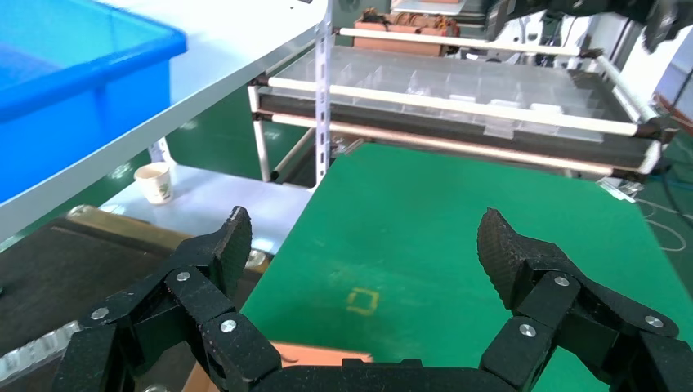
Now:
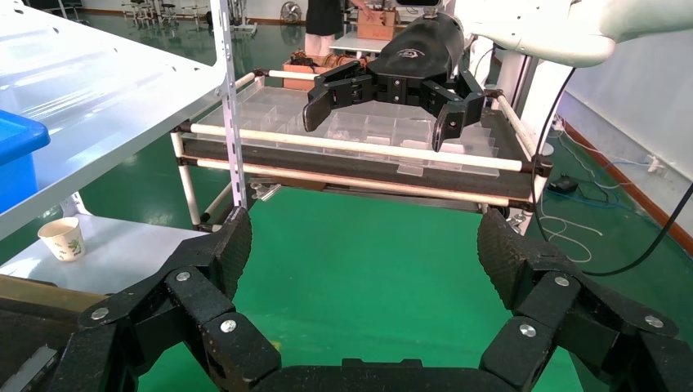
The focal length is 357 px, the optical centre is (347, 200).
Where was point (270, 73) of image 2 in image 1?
[341, 31]
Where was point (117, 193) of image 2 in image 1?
[186, 152]
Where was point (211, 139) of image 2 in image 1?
[286, 94]
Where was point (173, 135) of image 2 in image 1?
[251, 89]
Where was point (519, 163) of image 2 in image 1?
[632, 126]
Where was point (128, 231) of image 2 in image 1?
[211, 180]
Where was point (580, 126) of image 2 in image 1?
[678, 99]
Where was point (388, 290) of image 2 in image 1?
hidden
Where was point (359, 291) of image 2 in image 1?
[455, 249]
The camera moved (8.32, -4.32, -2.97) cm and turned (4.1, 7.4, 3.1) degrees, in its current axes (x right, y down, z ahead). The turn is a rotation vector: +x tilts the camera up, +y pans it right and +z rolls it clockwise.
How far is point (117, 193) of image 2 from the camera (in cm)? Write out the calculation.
In image 1: (186, 152)
Lens distortion: small
With the camera's turn undone = (186, 152) rotated by (-4.1, -7.4, -3.1) degrees = (126, 186)
Disparity in x = 126 - 117 = 9 px, too small to triangulate
Depth ≈ 224.0 cm
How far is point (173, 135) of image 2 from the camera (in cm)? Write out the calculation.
In image 1: (251, 89)
Lens distortion: small
With the camera's turn undone = (251, 89) rotated by (-4.1, -7.4, -3.1) degrees = (196, 119)
Disparity in x = 196 - 173 = 23 px
Pixels from centre = 196 - 347 = -151 px
Depth = (focal length × move right - pixels from centre × move ahead) / disparity = (357 × 8.32 - (-151) × (-2.97)) / 23 = (2970.24 - 448.47) / 23 = 2521.77 / 23 = 109.6 cm
